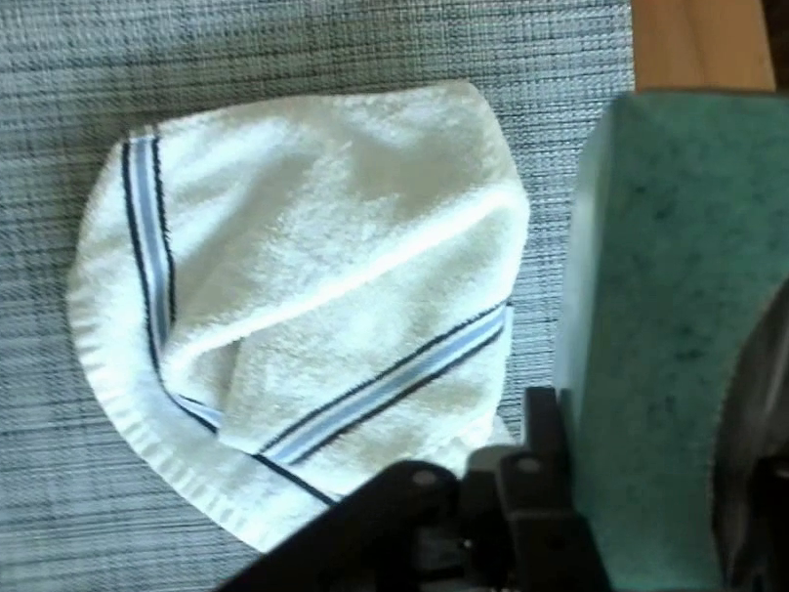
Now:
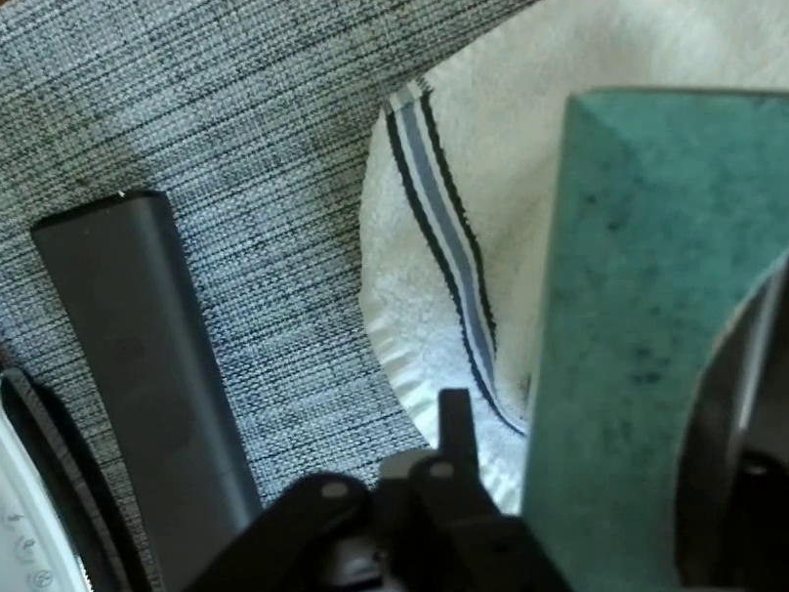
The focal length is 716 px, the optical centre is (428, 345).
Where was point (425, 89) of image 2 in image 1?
[157, 134]
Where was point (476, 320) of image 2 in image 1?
[160, 313]
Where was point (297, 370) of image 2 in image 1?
[6, 315]
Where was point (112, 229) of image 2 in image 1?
out of view
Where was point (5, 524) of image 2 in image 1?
out of view
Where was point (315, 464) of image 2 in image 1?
[4, 393]
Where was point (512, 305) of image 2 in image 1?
[187, 308]
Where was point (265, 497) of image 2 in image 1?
out of view
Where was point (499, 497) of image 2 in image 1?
[142, 446]
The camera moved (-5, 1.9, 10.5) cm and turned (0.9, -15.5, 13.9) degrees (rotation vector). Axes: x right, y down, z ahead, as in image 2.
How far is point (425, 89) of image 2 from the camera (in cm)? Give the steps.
Match in image 1: (157, 134)
Lens distortion: small
Corrected for the turn = (157, 134) rotated by (-0.9, 15.5, -13.9) degrees = (324, 204)
Disparity in y = 204 - 89 = 115 px
Pixels from centre = 204 - 345 = -141 px
Depth = (focal length * move down - pixels from centre * move ahead) / disparity = (716 * 1.9 - (-141) * 10.5) / 115 = (1360.4 - (-1480.5)) / 115 = 2840.9 / 115 = 24.7 cm
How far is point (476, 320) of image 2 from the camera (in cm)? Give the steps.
Match in image 1: (160, 313)
Lens distortion: small
Corrected for the turn = (160, 313) rotated by (-0.9, 15.5, -13.9) degrees = (365, 365)
Disparity in x = 365 - 476 = -111 px
Pixels from centre = 365 - 428 = -63 px
Depth = (focal length * move right - pixels from centre * move ahead) / disparity = (716 * (-5) - (-63) * 10.5) / (-111) = (-3580 - (-661.5)) / (-111) = -2918.5 / (-111) = 26.3 cm
